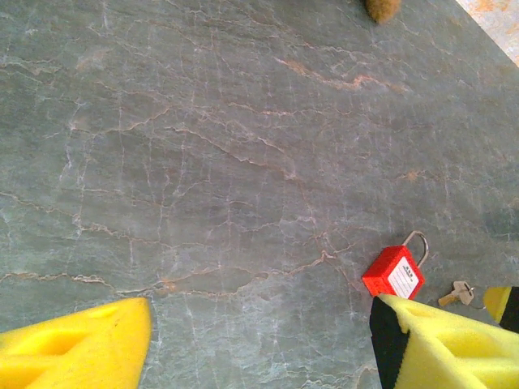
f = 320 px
Q1. Report the 3D vector pointing from the gripper's fingertips to the key. Axes: x right, y down, z forward. Units: centimetres.
A1. (21.7, 6.7, 23.9)

Q2. Describe the padlock's position with the gripper's fingertips as the reference point: three values x, y, z in centimetres, camera axes x right, y down, z forward.
A2. (11.1, 3.0, 16.4)

